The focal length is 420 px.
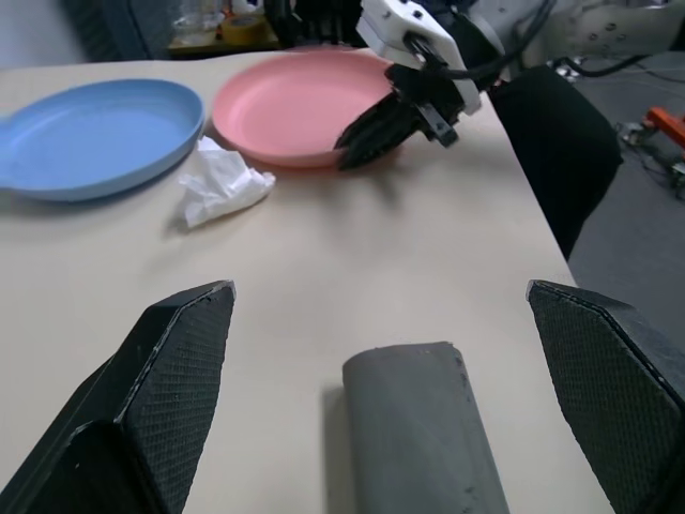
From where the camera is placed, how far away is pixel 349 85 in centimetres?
44.7

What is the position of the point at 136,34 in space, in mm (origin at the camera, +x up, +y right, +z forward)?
(485, -449, 901)

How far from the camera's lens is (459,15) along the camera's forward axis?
0.289 meters

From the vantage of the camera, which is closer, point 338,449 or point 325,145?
point 338,449

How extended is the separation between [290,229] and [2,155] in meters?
0.269

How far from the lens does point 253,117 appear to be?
414 millimetres

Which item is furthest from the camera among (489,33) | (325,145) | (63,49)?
(63,49)

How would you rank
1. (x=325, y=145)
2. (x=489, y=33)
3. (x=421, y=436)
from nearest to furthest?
(x=421, y=436) → (x=489, y=33) → (x=325, y=145)

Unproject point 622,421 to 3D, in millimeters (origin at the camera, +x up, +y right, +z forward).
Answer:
(-26, 45, 68)

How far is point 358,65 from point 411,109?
0.544 feet

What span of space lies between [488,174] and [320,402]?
229 mm

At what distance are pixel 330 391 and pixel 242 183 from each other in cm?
16.9

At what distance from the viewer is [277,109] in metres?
0.425

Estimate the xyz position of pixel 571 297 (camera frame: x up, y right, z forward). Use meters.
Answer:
(-0.008, 0.046, 0.086)

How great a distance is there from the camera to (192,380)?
0.076 m

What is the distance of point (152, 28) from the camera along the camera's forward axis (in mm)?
968

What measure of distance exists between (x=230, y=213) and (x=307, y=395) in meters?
0.162

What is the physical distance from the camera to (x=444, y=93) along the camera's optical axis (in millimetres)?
296

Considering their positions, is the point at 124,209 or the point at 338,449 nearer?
the point at 338,449

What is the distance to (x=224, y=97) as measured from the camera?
0.411m

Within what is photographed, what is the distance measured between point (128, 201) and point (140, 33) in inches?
30.50

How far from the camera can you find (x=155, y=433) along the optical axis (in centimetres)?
6.3

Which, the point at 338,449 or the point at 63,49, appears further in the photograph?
the point at 63,49
